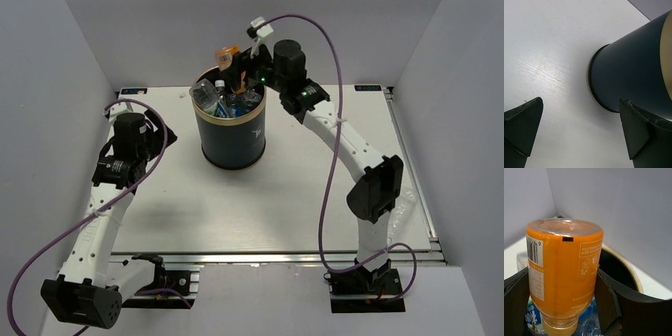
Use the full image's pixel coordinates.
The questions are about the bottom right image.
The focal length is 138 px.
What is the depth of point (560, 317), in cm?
11.6
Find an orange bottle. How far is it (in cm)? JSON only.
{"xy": [561, 280], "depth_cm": 10.1}
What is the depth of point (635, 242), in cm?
47.9
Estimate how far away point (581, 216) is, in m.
0.642
